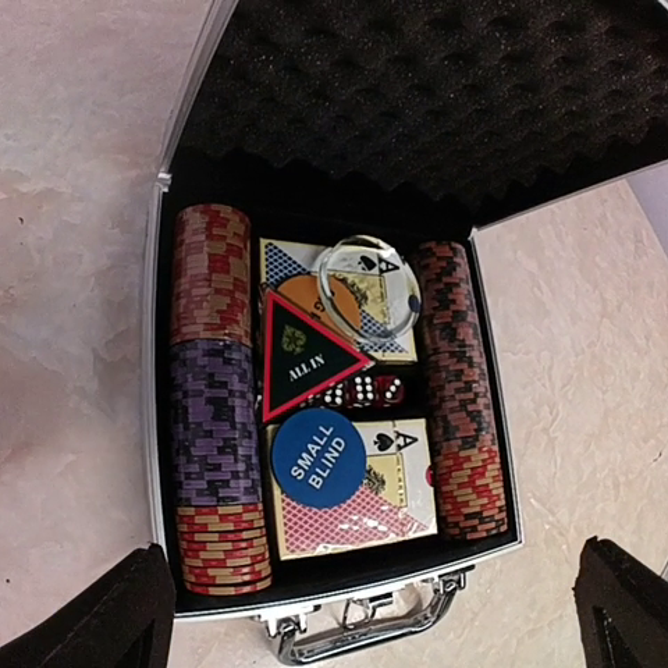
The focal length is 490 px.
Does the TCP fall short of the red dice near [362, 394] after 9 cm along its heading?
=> Yep.
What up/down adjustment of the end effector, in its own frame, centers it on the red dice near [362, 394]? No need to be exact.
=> Down: 2 in.
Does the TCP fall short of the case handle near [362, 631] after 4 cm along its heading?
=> Yep.
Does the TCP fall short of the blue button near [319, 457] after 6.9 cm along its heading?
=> Yep.
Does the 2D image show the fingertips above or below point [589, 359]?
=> Below.
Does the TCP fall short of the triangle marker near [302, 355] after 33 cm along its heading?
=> Nope.
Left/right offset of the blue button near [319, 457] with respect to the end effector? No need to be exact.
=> Left: 1 in.
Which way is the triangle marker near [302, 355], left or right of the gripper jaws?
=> Left.
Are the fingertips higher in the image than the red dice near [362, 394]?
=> Nope.
